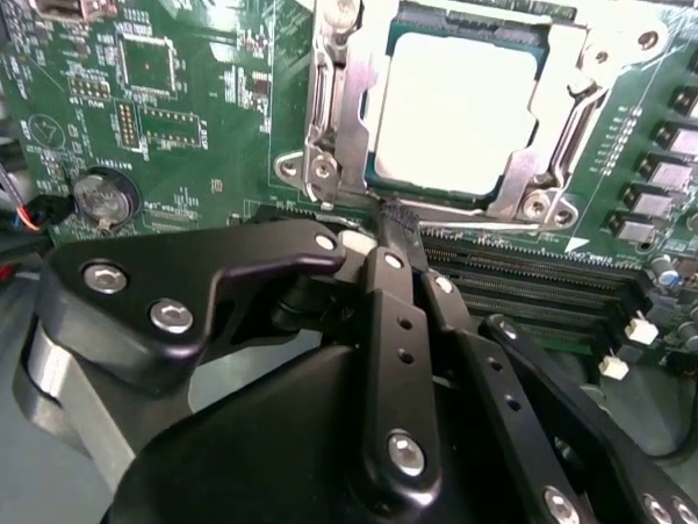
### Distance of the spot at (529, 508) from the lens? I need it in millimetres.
Approximately 65 mm.

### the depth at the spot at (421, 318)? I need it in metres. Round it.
Approximately 0.10 m.

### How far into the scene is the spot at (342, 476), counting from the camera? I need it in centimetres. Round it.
Approximately 6 cm.

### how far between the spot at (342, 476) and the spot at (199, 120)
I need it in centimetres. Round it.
Approximately 12 cm.

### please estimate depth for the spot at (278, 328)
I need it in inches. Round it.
Approximately 4 in.

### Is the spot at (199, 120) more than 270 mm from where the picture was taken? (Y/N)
N.

